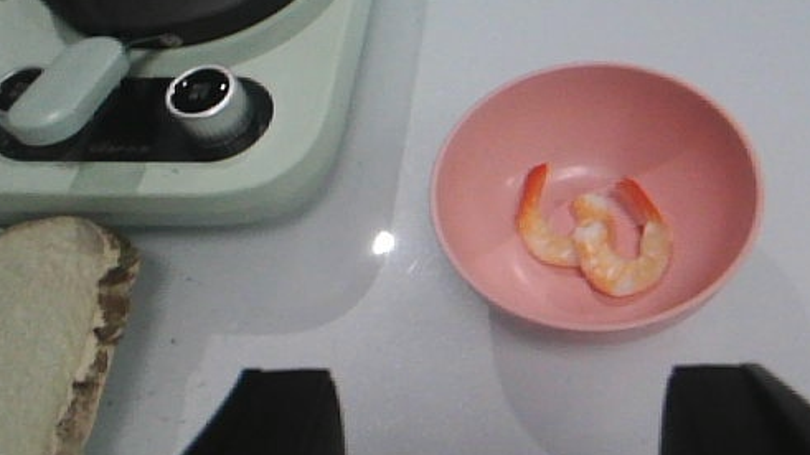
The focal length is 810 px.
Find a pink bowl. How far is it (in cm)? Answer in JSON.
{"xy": [604, 121], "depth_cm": 38.4}
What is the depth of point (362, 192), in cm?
41.9
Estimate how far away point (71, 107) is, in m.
0.335
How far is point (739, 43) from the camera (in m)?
0.444
